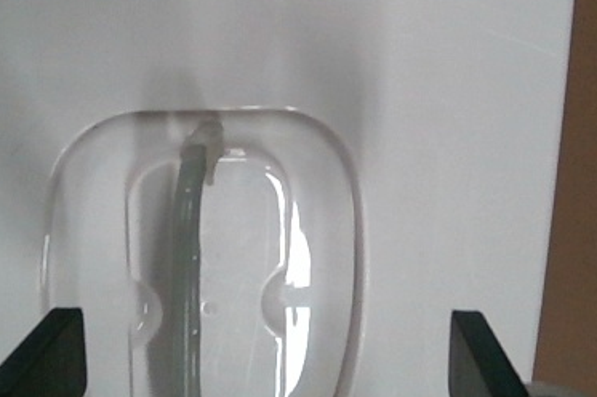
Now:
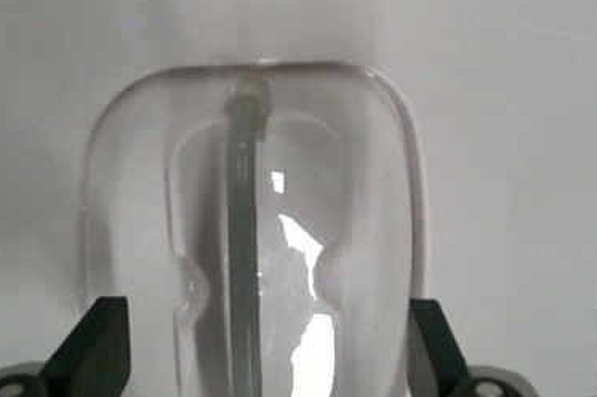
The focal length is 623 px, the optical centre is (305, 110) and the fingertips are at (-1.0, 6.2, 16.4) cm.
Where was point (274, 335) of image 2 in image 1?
[221, 355]
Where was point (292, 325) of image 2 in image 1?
[238, 347]
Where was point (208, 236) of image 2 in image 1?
[164, 264]
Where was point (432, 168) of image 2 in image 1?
[373, 203]
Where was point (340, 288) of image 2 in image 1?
[284, 314]
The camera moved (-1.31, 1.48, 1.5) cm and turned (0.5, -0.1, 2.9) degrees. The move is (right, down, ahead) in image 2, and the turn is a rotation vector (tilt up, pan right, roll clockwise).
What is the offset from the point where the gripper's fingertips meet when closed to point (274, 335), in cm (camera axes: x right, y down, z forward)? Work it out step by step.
Same point in image 1: (221, 355)
Lens distortion: small
Corrected for the turn = (221, 355) rotated by (-0.5, 0.1, -2.9) degrees = (234, 365)
Parallax in x = 234 - 274 = -40 px
Pixels from centre = 234 - 305 = -71 px
Depth = (focal length · move right - pixels from centre · move ahead) / parallax = (623 · (-1.31) - (-71) · 1.5) / (-40) = (-816.13 - (-106.5)) / (-40) = -709.63 / (-40) = 17.7 cm
Right of the camera = (x - centre x) · depth / focal length = (274 - 305) · 17.7 / 623 = -0.9 cm
Down from the camera = (y - centre y) · depth / focal length = (335 - 110) · 17.7 / 623 = 6.4 cm
Offset = (right, down, depth) - fingertips = (-0.9, 6.4, 17.7) - (-1.0, 6.2, 16.4) = (0.1, 0.2, 1.3) cm
Between the fingers? maybe
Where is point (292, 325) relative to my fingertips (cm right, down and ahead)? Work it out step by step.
Same point in image 1: (238, 347)
Lens distortion: small
Corrected for the turn = (238, 347) rotated by (-0.5, 0.1, -2.9) degrees = (251, 356)
Parallax in x = 251 - 292 = -41 px
Pixels from centre = 251 - 305 = -54 px
Depth = (focal length · move right - pixels from centre · move ahead) / parallax = (623 · (-1.31) - (-54) · 1.5) / (-41) = (-816.13 - (-81)) / (-41) = -735.13 / (-41) = 17.9 cm
Right of the camera = (x - centre x) · depth / focal length = (292 - 305) · 17.9 / 623 = -0.4 cm
Down from the camera = (y - centre y) · depth / focal length = (325 - 110) · 17.9 / 623 = 6.2 cm
Offset = (right, down, depth) - fingertips = (-0.4, 6.2, 17.9) - (-1.0, 6.2, 16.4) = (0.6, 0.0, 1.5) cm
Between the fingers? maybe
